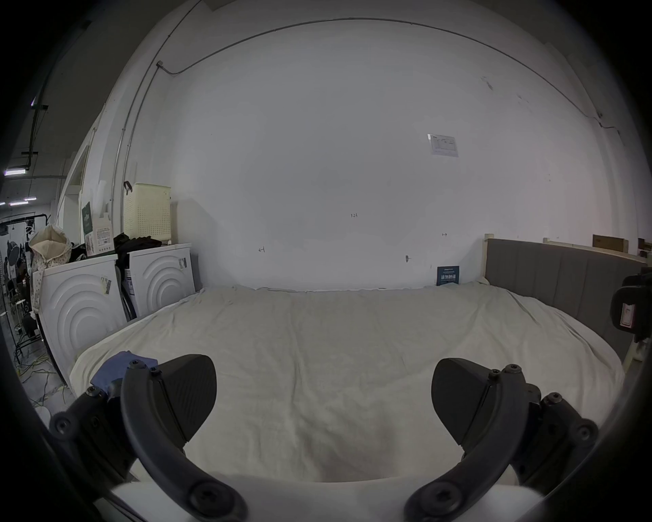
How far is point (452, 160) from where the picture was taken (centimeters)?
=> 104.2
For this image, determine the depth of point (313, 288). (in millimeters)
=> 1291
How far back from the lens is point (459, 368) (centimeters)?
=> 6.1
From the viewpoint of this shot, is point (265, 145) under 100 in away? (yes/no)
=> Yes
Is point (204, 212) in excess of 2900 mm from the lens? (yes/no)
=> No
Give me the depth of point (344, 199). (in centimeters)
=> 118.8
